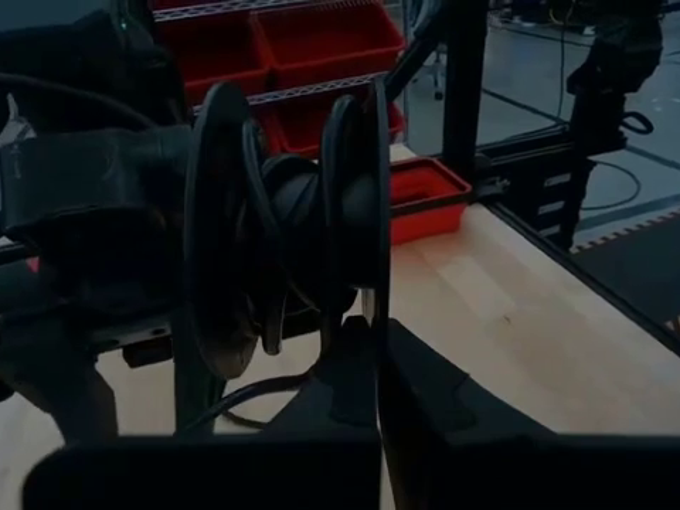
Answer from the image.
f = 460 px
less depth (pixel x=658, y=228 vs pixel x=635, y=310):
pixel x=635, y=310
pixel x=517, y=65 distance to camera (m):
3.998
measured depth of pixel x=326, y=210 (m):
0.101
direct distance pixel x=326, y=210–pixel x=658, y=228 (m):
2.153
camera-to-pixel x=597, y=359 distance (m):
0.364
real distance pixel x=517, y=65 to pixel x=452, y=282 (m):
4.168
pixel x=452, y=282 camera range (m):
0.460
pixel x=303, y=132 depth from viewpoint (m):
1.983
